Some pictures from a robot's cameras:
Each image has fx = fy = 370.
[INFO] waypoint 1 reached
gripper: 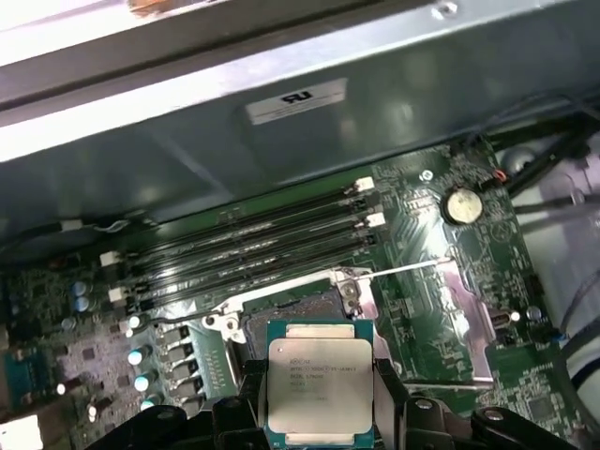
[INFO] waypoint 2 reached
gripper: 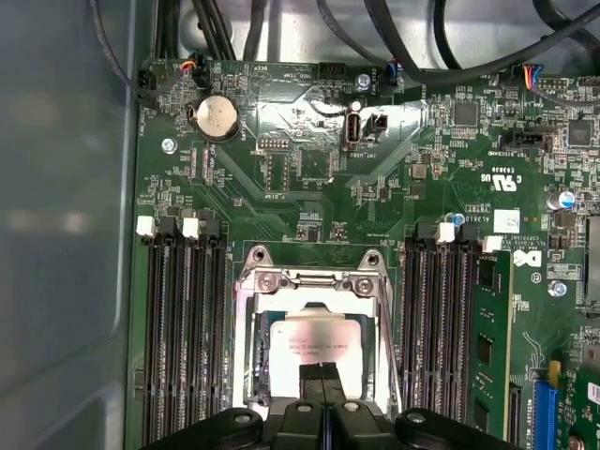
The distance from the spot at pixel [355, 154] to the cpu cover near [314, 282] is 0.065 metres.
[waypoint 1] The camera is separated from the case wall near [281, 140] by 0.144 metres.
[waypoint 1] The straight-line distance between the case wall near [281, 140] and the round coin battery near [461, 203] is 0.123 metres.
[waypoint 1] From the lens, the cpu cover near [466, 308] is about 0.167 metres away.
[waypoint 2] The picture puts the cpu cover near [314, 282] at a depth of 0.177 metres.
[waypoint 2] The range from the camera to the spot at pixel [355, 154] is 0.183 metres.
